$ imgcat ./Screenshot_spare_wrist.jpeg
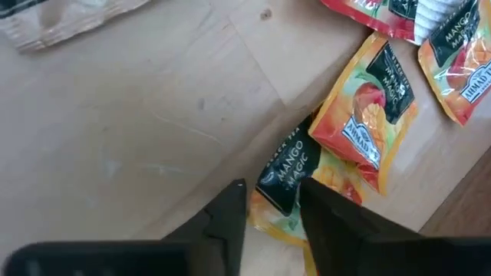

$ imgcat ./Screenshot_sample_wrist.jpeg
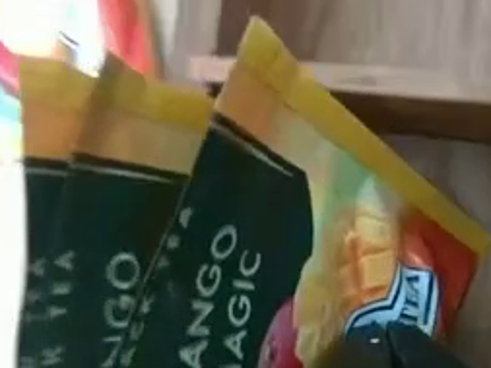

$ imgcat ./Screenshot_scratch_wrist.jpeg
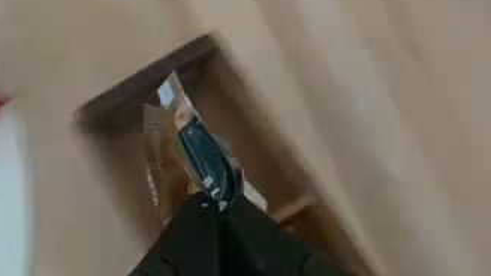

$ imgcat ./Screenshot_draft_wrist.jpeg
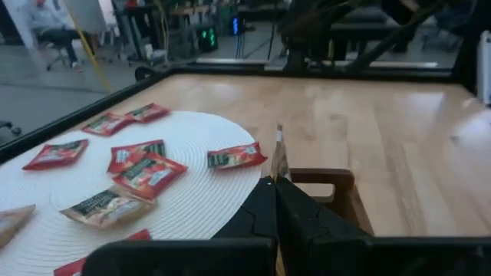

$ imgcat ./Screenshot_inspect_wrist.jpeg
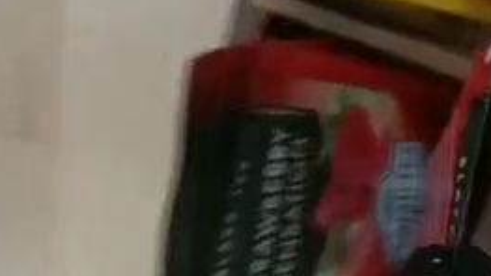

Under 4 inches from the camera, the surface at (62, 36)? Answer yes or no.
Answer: No
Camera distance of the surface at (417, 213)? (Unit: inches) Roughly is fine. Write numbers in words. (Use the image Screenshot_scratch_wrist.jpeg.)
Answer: Ten inches
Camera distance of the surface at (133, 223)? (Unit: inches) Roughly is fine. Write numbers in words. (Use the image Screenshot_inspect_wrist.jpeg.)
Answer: Nine inches
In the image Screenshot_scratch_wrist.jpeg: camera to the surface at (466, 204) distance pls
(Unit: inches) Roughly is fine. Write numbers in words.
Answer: Eleven inches
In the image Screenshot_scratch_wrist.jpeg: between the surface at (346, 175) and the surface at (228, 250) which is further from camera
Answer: The surface at (346, 175)
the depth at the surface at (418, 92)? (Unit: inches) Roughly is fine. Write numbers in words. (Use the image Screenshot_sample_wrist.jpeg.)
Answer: Four inches
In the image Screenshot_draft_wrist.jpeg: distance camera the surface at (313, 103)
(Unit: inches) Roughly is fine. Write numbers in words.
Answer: Nineteen inches
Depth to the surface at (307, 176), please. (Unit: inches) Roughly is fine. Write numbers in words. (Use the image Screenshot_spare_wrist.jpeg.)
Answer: Four inches
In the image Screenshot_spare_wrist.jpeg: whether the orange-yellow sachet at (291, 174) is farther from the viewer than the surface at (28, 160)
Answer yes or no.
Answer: Yes
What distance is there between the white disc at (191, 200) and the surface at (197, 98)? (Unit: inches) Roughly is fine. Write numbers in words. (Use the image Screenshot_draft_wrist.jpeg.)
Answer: Thirteen inches
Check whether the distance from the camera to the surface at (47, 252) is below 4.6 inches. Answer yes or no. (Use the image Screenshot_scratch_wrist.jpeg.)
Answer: No
